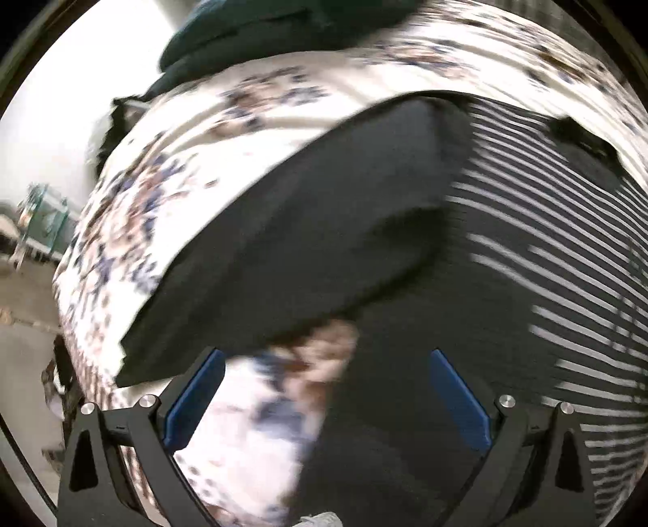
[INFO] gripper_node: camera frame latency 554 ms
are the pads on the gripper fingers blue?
Yes, both fingers have blue pads.
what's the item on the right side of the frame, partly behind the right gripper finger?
a black shirt with white stripes
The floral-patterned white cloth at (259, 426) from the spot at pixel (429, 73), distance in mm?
Estimated: 482 millimetres.
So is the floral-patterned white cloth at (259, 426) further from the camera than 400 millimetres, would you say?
no
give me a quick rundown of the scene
A wrist or gripper camera looks down at a dark long-sleeved garment spread on a floral-patterned cloth. There's a bundle of dark green fabric at the top, and some clutter on the floor to the left. Two dark gripper fingers with blue pads reach in from the bottom.
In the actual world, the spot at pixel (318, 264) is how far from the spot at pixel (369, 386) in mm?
Roughly 100 millimetres.
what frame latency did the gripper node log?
554 ms
